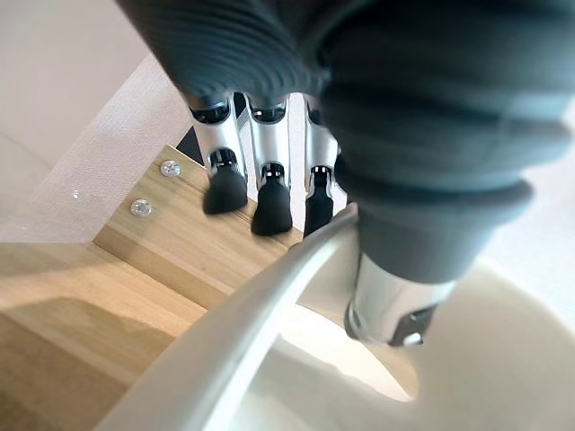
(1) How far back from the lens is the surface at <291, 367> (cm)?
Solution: 11.7 cm
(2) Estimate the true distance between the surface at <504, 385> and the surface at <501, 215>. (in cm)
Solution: 8.7 cm
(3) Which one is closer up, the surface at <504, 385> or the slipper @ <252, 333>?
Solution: the slipper @ <252, 333>
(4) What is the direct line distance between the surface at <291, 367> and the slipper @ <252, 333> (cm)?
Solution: 7.6 cm
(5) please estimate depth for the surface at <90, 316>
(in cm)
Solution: 7.2 cm
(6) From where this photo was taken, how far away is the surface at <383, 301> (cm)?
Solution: 6.9 cm
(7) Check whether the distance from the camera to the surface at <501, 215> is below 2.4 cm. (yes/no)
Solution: no
